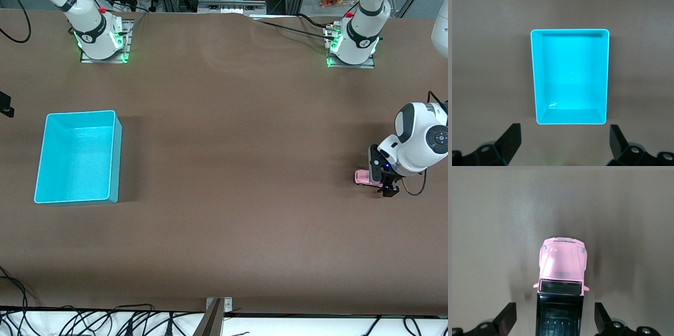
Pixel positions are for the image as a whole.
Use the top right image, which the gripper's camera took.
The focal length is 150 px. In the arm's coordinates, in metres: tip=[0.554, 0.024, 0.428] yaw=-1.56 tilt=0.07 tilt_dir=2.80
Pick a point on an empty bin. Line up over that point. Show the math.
Empty bin: at (569, 30)
Going straight down, the gripper lands at: (575, 68)
Gap right in the image ≈ -0.014 m
Gap up in the image ≈ 0.131 m
Image right, in the arm's axes = (cos(yaw), sin(yaw)) = (cos(-1.56), sin(-1.56)) = (0.011, -1.000)
Image up, in the arm's axes = (-sin(yaw), cos(yaw)) = (1.000, 0.011)
Move = gap right × image right + gap up × image up = -0.014 × (0.011, -1.000) + 0.131 × (1.000, 0.011) = (0.131, 0.015) m
Goal = tip + move = (0.554, 0.024) + (0.131, 0.015) = (0.685, 0.039) m
Length of the move = √(0.131² + 0.015²) = 0.132 m
Lined up before moving (within 0.02 m)? 0.132 ≥ 0.02, so no
